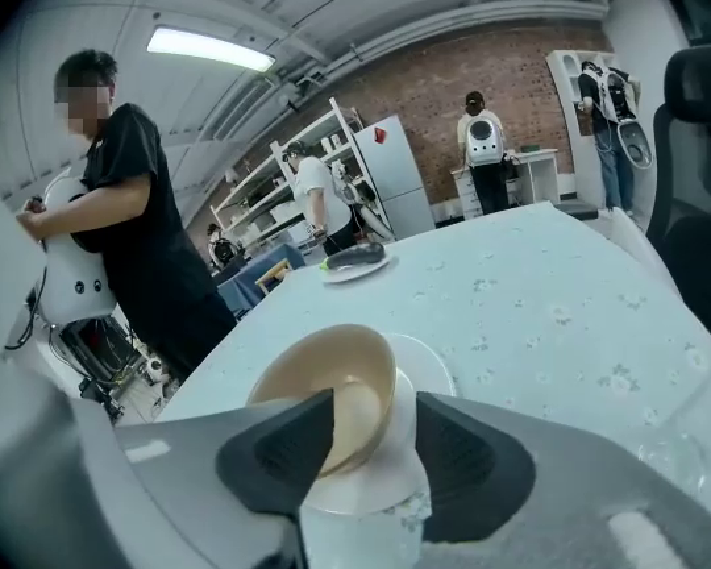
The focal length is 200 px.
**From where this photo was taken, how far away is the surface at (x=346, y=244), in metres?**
1.667 metres

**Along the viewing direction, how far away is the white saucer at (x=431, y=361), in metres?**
0.138 metres

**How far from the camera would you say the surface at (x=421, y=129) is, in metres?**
2.103 metres

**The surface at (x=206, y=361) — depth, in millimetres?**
367 millimetres

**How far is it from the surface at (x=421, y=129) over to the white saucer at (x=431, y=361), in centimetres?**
293.9 centimetres

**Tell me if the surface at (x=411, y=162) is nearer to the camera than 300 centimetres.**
yes

